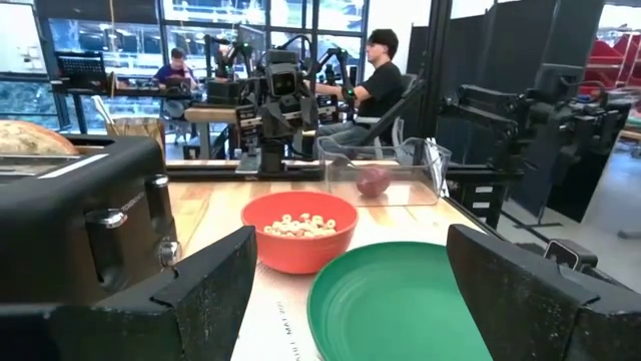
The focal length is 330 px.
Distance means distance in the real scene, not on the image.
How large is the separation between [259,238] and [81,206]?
0.177 meters

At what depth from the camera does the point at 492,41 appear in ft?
9.964

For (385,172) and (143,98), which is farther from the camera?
(143,98)

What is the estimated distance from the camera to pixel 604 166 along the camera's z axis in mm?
2865

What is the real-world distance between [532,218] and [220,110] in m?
3.004

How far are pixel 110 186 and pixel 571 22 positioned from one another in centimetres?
336.5

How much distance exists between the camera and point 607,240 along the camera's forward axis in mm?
2723

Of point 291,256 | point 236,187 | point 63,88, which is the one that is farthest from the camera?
point 63,88

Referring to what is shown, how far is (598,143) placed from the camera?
70.8cm

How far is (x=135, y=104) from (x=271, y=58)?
329.5cm

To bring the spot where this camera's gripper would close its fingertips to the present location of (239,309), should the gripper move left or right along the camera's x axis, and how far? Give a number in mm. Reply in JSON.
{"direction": "left", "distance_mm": 33}

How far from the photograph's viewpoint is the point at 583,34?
250.7 centimetres

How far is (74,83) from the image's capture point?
2.679 m

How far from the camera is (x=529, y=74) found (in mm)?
2730

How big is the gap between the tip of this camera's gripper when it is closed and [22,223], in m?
0.206

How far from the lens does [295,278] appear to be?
15.75 inches

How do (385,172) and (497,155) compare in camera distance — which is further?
(497,155)

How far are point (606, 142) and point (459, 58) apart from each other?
121.94 inches

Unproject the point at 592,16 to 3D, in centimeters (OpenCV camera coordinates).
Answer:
(205.3, -128.0, 245.3)

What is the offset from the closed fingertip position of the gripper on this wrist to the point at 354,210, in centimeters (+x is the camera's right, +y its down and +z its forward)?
(3.1, 1.5, 32.3)

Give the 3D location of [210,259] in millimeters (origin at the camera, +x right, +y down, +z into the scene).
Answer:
(-27, 18, 79)

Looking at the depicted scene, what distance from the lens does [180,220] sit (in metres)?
0.545

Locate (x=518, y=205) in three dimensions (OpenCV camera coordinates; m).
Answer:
(2.028, 0.216, 3.353)

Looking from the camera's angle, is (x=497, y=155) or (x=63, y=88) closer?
(x=497, y=155)

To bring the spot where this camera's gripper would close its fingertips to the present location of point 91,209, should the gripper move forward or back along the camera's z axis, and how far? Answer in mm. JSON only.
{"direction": "forward", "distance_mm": 131}

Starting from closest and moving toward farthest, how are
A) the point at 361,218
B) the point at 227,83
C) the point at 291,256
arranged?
the point at 291,256 → the point at 361,218 → the point at 227,83

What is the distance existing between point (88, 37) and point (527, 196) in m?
4.738
